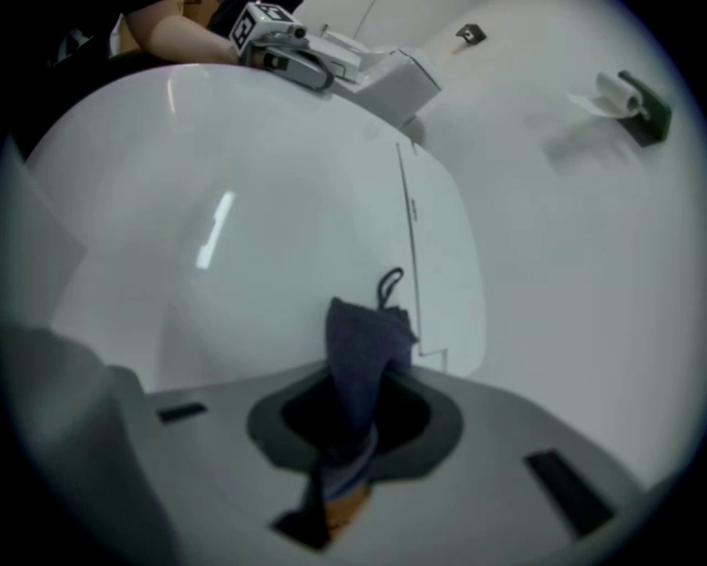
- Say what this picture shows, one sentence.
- A fisheye wrist-camera view of a gripper holding a dark cloth over a closed white toilet, with a person's arm and a second gripper on the far side.
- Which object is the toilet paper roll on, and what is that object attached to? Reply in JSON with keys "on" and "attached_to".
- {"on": "dark holder", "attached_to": "white wall"}
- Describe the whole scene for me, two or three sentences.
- A gripper at the bottom of the view holds a dark blue cloth over a glossy white toilet with its lid closed. At the upper left, a person's arm reaches in with another gripper device that has black-and-white markers on it. A toilet paper roll on a dark holder and a small dark fixture are on the white wall.
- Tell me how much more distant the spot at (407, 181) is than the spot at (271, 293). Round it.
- 10 centimeters.
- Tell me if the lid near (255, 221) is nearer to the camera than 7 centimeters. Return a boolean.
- false
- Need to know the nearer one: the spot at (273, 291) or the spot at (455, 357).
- The spot at (273, 291).
